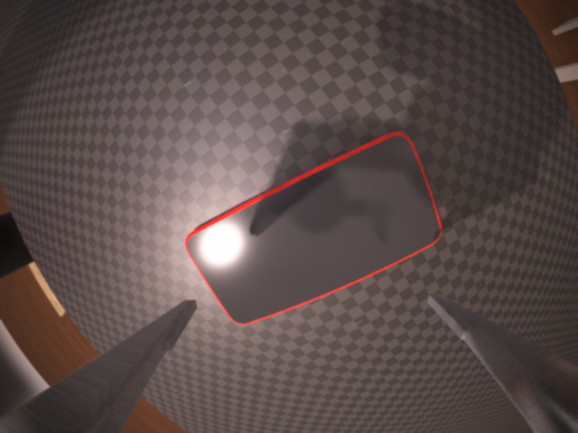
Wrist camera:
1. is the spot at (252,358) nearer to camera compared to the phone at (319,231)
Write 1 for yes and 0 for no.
0
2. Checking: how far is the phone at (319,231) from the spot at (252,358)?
11.5 cm
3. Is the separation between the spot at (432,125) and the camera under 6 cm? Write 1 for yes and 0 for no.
0
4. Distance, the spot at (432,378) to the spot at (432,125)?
20.5 cm
